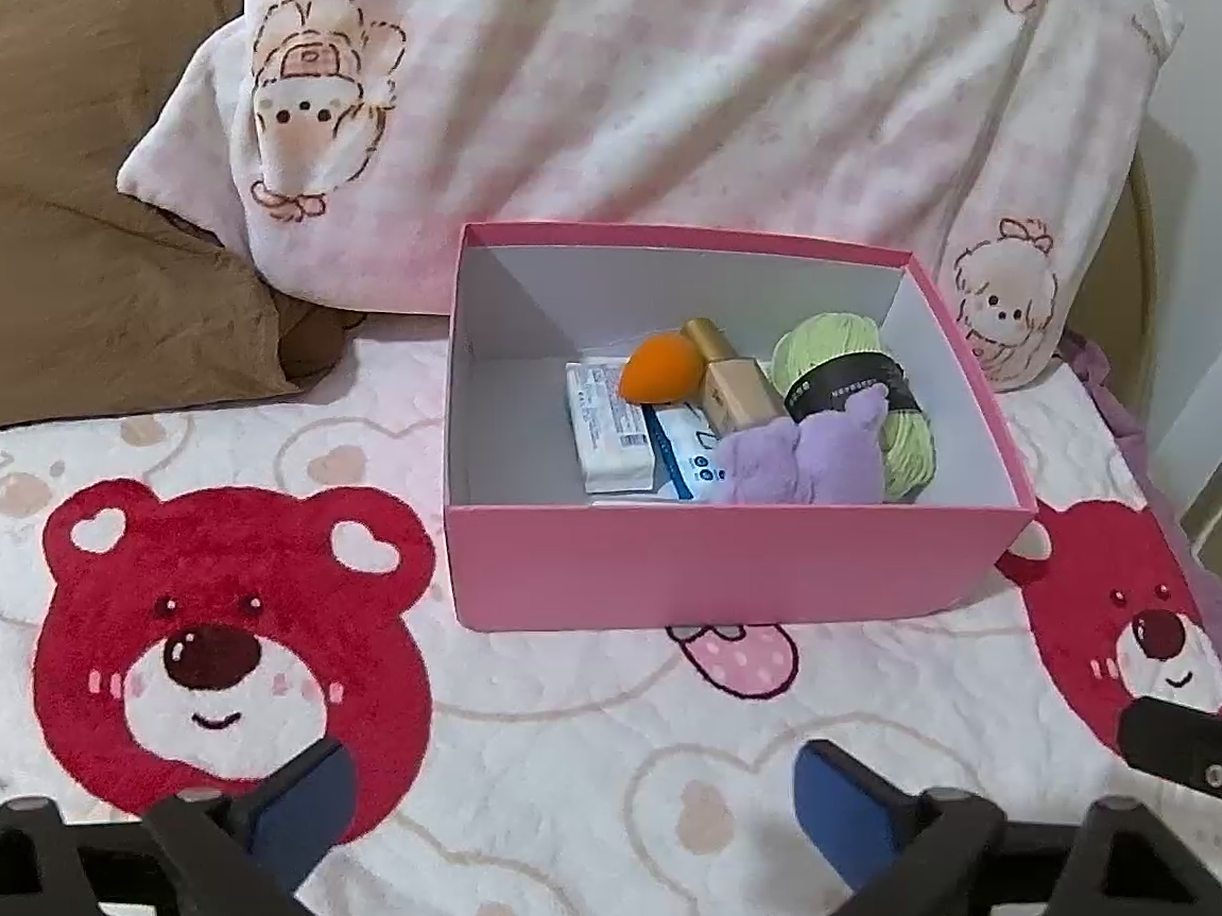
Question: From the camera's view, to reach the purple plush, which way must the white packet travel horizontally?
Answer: right

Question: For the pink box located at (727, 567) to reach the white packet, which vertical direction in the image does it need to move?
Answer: up

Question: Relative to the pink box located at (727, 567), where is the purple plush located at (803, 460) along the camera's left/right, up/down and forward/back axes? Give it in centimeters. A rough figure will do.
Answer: 5 cm right; 5 cm up; 3 cm forward

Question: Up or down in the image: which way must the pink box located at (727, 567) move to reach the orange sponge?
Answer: up

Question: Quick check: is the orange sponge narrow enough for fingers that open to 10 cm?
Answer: yes

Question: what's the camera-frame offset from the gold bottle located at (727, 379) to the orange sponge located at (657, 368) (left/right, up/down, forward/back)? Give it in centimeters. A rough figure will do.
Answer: 4 cm left; 1 cm up; 0 cm forward

